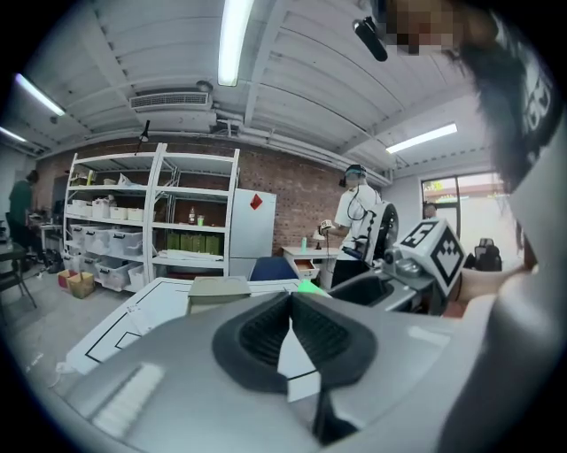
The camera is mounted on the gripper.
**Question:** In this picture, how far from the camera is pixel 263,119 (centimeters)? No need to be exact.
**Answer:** 187 cm

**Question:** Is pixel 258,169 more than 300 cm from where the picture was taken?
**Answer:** no

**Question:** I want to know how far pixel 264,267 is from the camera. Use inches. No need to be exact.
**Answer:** 44 in

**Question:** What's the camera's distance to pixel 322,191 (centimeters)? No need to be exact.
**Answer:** 264 cm

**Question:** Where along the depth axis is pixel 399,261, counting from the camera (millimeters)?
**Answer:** 157 mm

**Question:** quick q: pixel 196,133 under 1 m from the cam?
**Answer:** no

